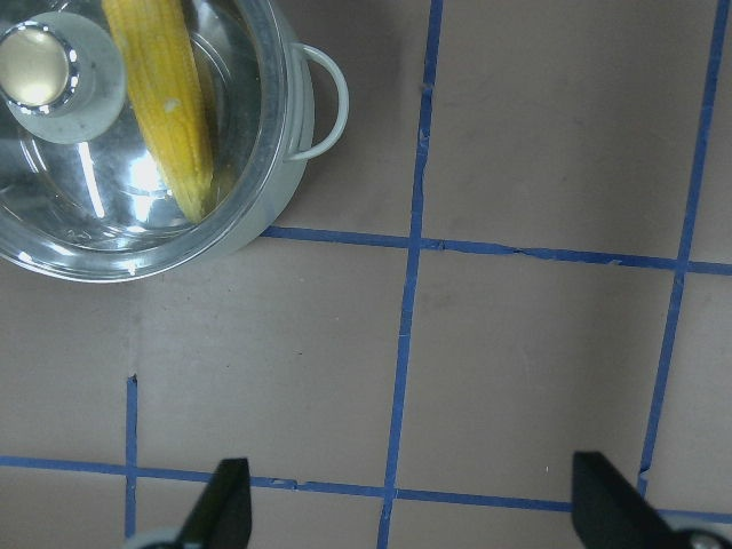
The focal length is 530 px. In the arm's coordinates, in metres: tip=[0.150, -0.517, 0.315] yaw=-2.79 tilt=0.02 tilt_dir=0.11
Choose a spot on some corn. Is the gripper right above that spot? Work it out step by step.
Corn: pixel (149, 28)
Going straight down, the gripper lands at: (389, 308)
Gap right in the picture ≈ -0.161 m
Gap up in the picture ≈ 0.207 m
Picture right, in the arm's axes = (cos(yaw), sin(yaw)) = (cos(-2.79), sin(-2.79)) = (-0.939, -0.344)
Picture up, in the arm's axes = (-sin(yaw), cos(yaw)) = (0.344, -0.939)
Move = gap right × picture right + gap up × picture up = -0.161 × (-0.939, -0.344) + 0.207 × (0.344, -0.939) = (0.222, -0.139) m
Goal = tip + move = (0.150, -0.517) + (0.222, -0.139) = (0.372, -0.656) m
Length of the move = √(0.222² + (-0.139)²) = 0.262 m
Lined up (within 0.02 m)? 0.262 ≥ 0.02, so no
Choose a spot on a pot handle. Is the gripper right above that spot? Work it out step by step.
Pot handle: pixel (313, 54)
Going straight down, the gripper lands at: (389, 308)
Gap right in the picture ≈ -0.047 m
Gap up in the picture ≈ 0.179 m
Picture right, in the arm's axes = (cos(yaw), sin(yaw)) = (cos(-2.79), sin(-2.79)) = (-0.939, -0.344)
Picture up, in the arm's axes = (-sin(yaw), cos(yaw)) = (0.344, -0.939)
Move = gap right × picture right + gap up × picture up = -0.047 × (-0.939, -0.344) + 0.179 × (0.344, -0.939) = (0.106, -0.152) m
Goal = tip + move = (0.150, -0.517) + (0.106, -0.152) = (0.256, -0.669) m
Length of the move = √(0.106² + (-0.152)²) = 0.185 m
Lined up (within 0.02 m)? 0.185 ≥ 0.02, so no
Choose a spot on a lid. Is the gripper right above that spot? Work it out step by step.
Lid: pixel (93, 206)
Going straight down, the gripper lands at: (389, 308)
Gap right in the picture ≈ -0.215 m
Gap up in the picture ≈ 0.090 m
Picture right, in the arm's axes = (cos(yaw), sin(yaw)) = (cos(-2.79), sin(-2.79)) = (-0.939, -0.344)
Picture up, in the arm's axes = (-sin(yaw), cos(yaw)) = (0.344, -0.939)
Move = gap right × picture right + gap up × picture up = -0.215 × (-0.939, -0.344) + 0.090 × (0.344, -0.939) = (0.233, -0.011) m
Goal = tip + move = (0.150, -0.517) + (0.233, -0.011) = (0.383, -0.528) m
Length of the move = √(0.233² + (-0.011)²) = 0.233 m
Lined up (within 0.02 m)? 0.233 ≥ 0.02, so no
